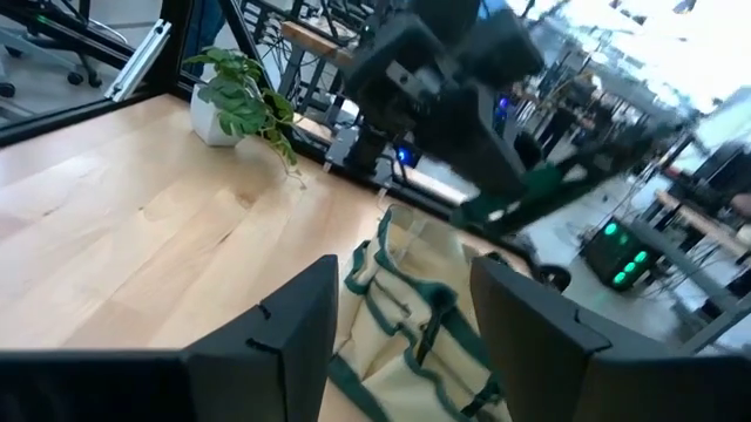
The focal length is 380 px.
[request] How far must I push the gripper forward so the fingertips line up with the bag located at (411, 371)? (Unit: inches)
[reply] 4.4
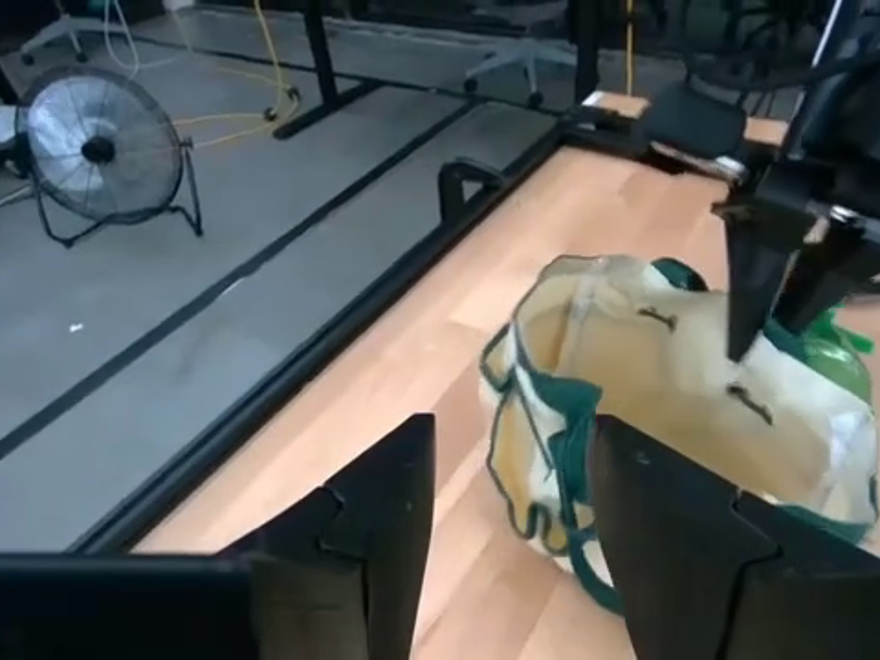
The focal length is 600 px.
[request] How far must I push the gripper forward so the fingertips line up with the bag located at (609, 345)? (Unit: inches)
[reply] 7.3
